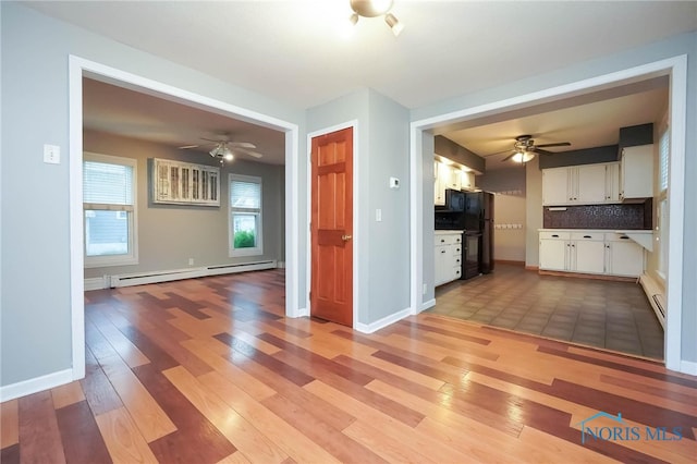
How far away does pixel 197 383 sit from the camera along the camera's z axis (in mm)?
1983

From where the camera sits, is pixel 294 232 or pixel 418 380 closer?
pixel 418 380

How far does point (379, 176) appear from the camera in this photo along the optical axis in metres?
3.10

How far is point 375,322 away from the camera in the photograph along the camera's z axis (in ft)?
9.91

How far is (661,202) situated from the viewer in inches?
153

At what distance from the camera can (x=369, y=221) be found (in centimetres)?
298

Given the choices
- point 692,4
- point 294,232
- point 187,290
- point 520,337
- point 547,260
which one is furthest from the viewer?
point 547,260

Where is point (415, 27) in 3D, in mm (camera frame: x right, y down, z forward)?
(446, -1361, 2031)

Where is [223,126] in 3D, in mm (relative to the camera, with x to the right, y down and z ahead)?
(-1823, -1537, 4457)

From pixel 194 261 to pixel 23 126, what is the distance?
446 centimetres

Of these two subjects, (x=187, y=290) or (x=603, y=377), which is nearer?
(x=603, y=377)

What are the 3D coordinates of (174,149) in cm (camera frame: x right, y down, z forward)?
(-322, -152, 565)

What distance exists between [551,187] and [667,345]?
16.5 feet

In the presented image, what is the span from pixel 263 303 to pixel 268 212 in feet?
11.9

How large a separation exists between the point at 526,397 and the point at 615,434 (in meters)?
0.41

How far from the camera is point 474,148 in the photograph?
19.5 feet

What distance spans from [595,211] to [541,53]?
17.5 ft

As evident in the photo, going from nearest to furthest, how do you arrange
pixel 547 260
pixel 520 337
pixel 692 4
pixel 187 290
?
pixel 692 4, pixel 520 337, pixel 187 290, pixel 547 260

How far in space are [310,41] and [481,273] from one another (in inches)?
222

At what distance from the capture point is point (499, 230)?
8.45 m

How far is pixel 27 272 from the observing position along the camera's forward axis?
1859 mm

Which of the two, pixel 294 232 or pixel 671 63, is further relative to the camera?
pixel 294 232

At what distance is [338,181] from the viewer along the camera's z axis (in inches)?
126
